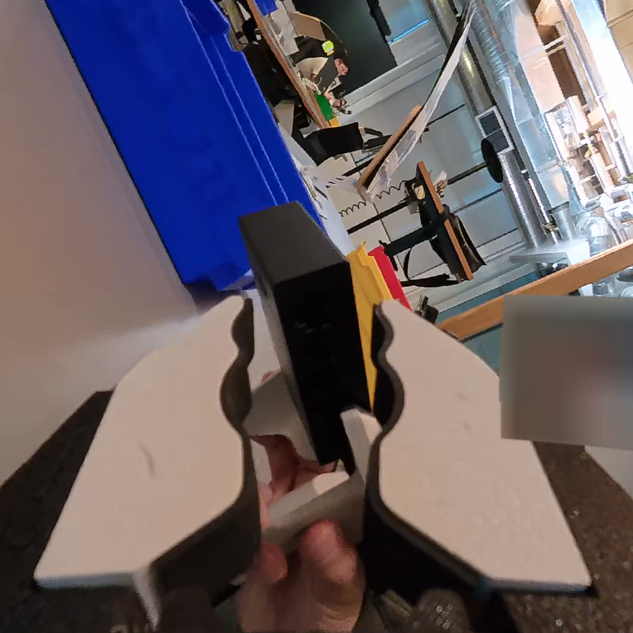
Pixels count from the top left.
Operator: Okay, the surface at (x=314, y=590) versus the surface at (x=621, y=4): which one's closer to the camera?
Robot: surface at (x=314, y=590)
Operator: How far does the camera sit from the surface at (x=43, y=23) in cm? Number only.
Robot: 38.7
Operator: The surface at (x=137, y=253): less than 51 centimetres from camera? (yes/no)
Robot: Yes
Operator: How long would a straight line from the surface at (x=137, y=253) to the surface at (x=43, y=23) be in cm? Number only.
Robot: 19.7
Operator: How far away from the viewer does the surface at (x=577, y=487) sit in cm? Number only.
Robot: 7.2
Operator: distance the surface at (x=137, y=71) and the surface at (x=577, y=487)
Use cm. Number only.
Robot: 42.2
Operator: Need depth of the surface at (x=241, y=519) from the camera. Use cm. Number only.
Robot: 6.9
